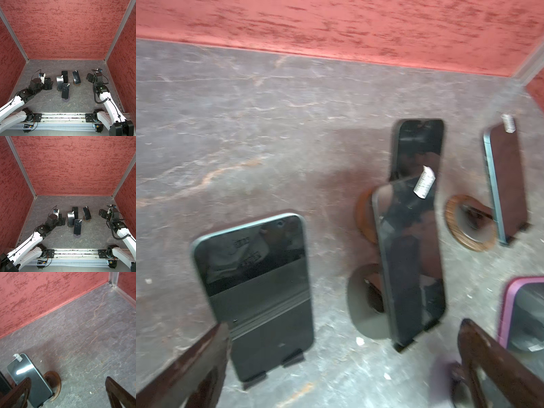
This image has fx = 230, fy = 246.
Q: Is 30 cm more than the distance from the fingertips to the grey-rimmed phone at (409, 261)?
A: yes
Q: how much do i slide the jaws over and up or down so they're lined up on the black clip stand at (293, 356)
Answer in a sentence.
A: I'd say 4.7 cm left and 13.2 cm down.
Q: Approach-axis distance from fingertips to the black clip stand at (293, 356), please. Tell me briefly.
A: About 7.3 cm, forward only.
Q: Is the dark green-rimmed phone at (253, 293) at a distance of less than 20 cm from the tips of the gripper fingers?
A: yes
